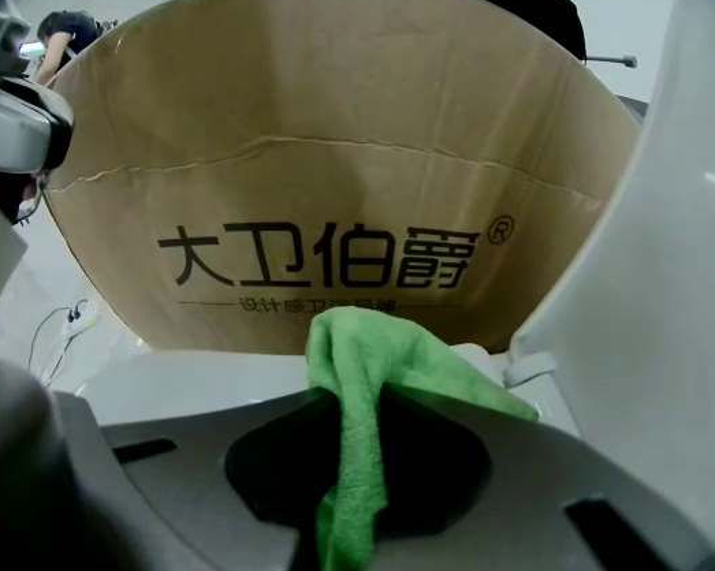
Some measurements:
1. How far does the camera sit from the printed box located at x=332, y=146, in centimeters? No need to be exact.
13 cm
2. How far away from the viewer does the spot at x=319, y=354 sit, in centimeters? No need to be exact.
10 cm
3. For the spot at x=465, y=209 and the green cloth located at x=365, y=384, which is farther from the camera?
the spot at x=465, y=209
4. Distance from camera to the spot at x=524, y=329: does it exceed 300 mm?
no
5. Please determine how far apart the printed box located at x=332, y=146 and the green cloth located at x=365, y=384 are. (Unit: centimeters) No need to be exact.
16 cm
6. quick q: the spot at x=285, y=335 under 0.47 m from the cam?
yes
